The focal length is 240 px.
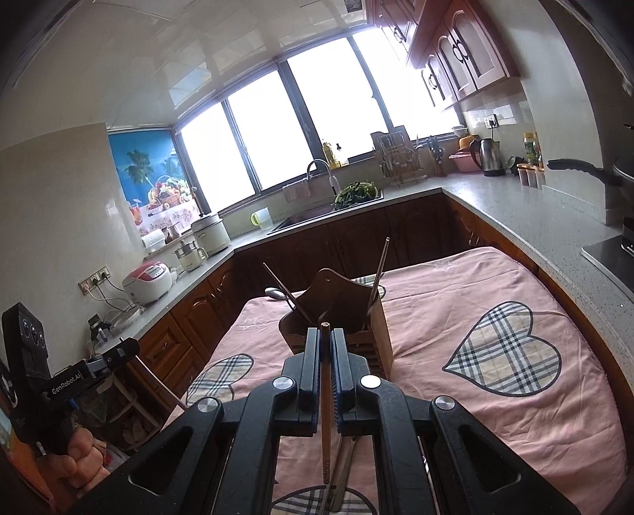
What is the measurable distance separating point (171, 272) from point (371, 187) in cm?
148.2

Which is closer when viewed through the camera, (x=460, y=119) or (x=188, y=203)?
(x=460, y=119)

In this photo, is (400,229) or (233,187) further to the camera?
(233,187)

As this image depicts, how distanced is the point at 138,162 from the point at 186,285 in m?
1.40

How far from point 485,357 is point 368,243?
46.73 inches

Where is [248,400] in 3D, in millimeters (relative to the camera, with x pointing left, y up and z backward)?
(23, -39, -65)

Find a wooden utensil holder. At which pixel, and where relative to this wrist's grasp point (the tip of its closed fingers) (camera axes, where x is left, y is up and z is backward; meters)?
(345, 313), offset (-0.034, -0.027, -0.241)

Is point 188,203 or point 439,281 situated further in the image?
point 188,203

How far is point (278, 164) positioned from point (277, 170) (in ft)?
0.19

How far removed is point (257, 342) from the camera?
577 millimetres

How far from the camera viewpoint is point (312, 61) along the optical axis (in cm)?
156.7

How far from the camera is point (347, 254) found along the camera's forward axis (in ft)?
4.97

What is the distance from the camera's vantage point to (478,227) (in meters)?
0.79

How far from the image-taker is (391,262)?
1.47 m

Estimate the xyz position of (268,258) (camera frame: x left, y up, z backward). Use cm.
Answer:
(36.9, 9.3, -163.6)

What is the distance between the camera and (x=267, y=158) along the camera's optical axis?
2.07 metres

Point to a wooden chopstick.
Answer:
[326,416]

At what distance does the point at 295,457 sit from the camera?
27.3 cm

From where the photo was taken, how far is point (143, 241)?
1.48 metres
